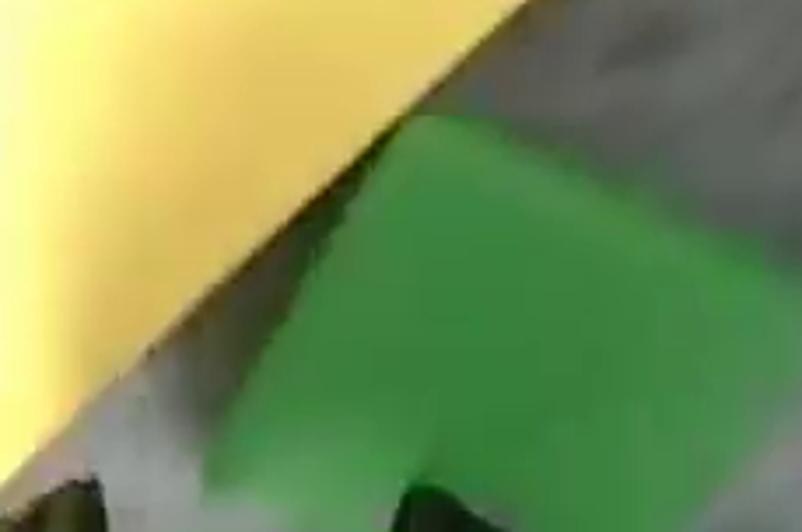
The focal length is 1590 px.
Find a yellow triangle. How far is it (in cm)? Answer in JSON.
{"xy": [131, 22], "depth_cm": 10.3}
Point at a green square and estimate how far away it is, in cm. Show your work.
Location: (520, 334)
Edges: (299, 283), (726, 478)
Size in pixels = √((726 − 299)² + (478 − 283)²) = 469 px
Real size ≈ 3.4 cm
Distance from the camera = focal length × real size / size in pixels = 1590 × 3.4 / 469 = 11.5 cm
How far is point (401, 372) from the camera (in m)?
0.113
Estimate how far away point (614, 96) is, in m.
0.113
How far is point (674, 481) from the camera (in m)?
0.115
